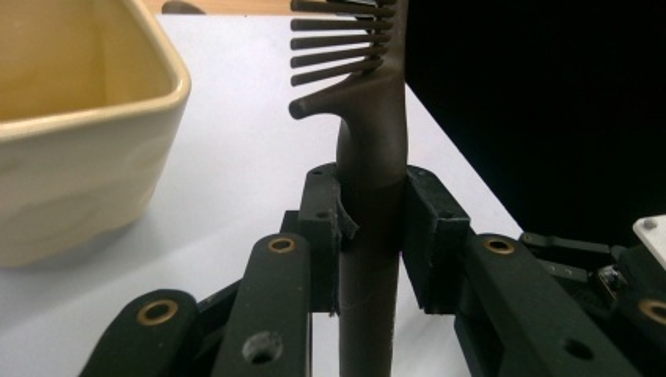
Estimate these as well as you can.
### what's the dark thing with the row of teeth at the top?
It's a comb.

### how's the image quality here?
A bit soft and grainy, but readable.

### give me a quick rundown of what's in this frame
A black two-jaw gripper is closed around the handle of a dark brown comb, which is held upright with its teeth pointing left. A glossy cream-yellow container sits on a white surface at the left. The area at the upper right is black.

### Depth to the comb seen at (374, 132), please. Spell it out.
Nine centimetres

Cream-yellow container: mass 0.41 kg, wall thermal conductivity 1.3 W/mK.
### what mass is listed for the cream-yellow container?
The listed mass is 0.41 kg.

